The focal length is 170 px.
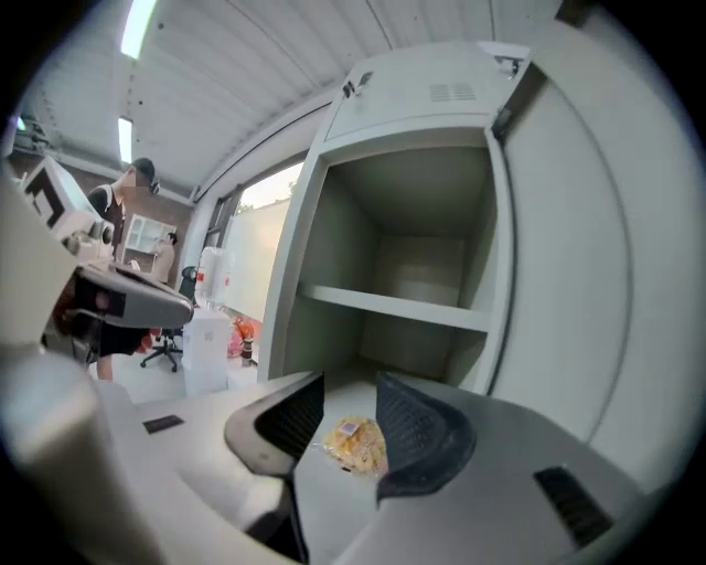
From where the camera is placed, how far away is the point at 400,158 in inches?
8.36

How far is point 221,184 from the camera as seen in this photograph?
211.6 centimetres

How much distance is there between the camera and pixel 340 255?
36.8 centimetres

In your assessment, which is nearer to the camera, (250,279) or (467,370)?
(467,370)

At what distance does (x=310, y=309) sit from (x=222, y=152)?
3.11 metres

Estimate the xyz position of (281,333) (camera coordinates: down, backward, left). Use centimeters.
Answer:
(6.8, -22.2, 10.1)

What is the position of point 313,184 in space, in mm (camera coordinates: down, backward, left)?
(-157, -231, 61)

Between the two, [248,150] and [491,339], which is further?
[248,150]

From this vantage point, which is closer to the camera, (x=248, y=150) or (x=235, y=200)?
(x=248, y=150)

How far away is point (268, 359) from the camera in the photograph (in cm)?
21.1

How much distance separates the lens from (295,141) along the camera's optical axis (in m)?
1.35

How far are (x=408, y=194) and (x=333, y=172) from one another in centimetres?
16.0

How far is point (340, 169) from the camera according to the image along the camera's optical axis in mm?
272

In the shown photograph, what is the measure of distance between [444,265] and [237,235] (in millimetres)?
2402

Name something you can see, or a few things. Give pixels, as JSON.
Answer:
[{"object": "bag", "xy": [353, 444]}]

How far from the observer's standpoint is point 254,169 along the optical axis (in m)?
1.79

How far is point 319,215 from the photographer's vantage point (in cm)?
28.8

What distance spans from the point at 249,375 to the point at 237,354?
0.30m
